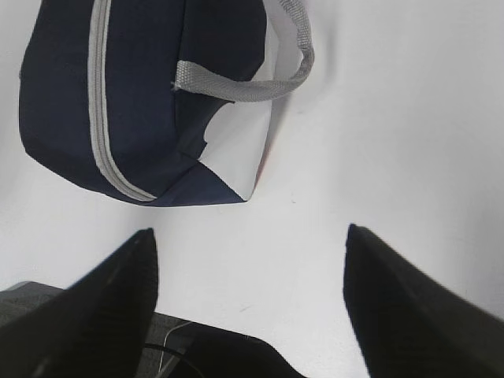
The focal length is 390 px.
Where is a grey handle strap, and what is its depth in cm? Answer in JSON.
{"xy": [194, 79], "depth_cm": 25.8}
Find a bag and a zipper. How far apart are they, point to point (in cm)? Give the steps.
Bag: pixel (130, 80), depth ≈ 25.7 cm
Zipper: pixel (98, 33), depth ≈ 25.9 cm
Gap in the image plane ≈ 3.8 cm
Depth gap = 25.9 − 25.7 = 0.2 cm
Distance = √(gap in the image plane² + depth gap²) = √(3.8² + 0.2²) = 3.8 cm
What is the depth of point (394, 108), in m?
0.39
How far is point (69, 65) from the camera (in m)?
0.27
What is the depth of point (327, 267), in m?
0.38
